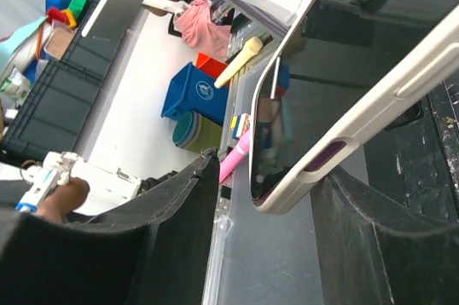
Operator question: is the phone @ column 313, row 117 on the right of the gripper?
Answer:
Yes.
